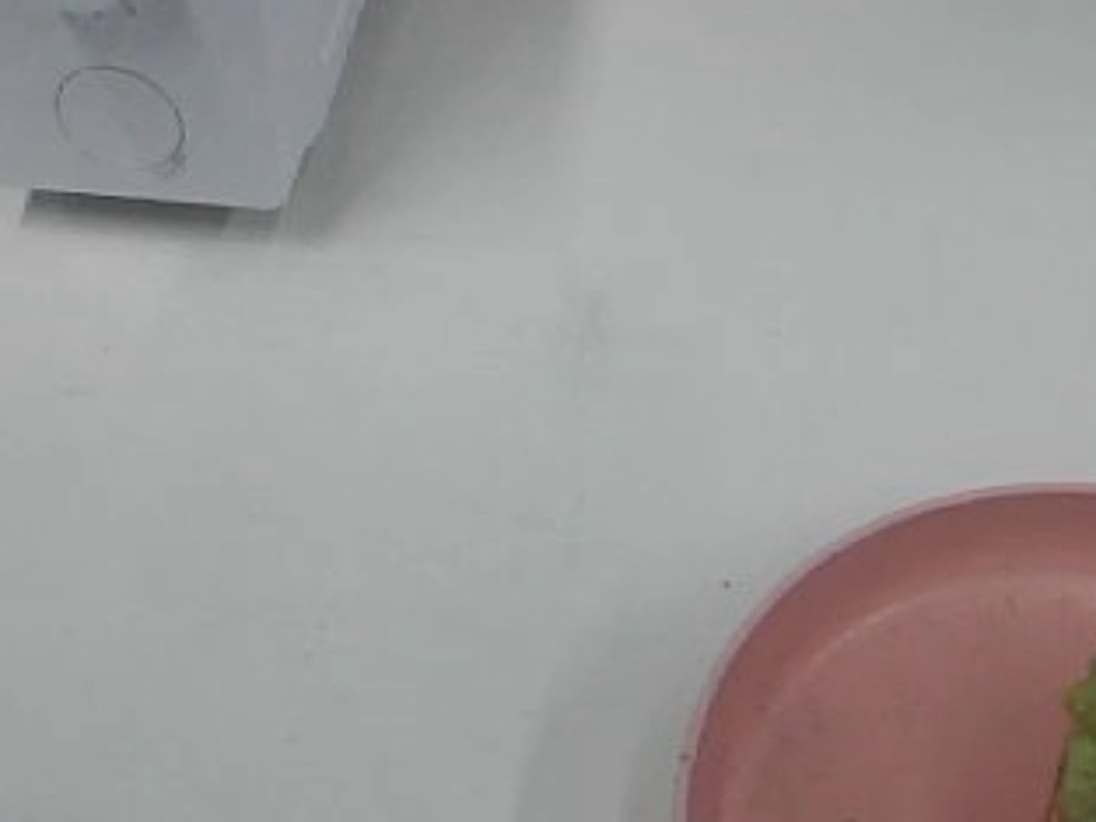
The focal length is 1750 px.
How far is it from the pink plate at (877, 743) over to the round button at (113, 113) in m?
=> 0.268
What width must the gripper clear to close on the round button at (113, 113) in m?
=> 0.034
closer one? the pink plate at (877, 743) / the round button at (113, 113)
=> pink plate
